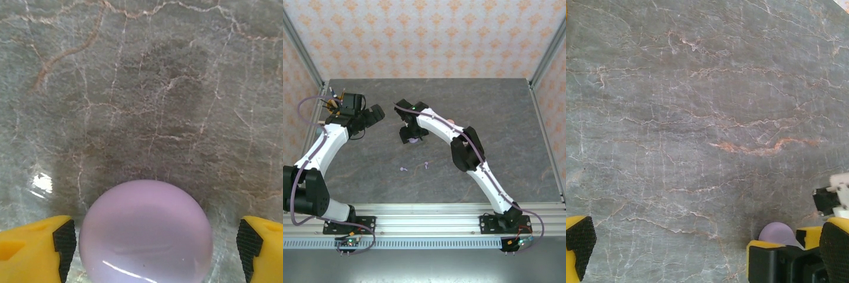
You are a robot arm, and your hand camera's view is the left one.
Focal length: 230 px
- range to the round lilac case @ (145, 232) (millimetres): 77
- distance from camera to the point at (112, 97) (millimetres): 85
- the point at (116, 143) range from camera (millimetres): 89
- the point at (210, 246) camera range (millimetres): 82
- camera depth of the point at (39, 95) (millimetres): 87
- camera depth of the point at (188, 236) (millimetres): 76
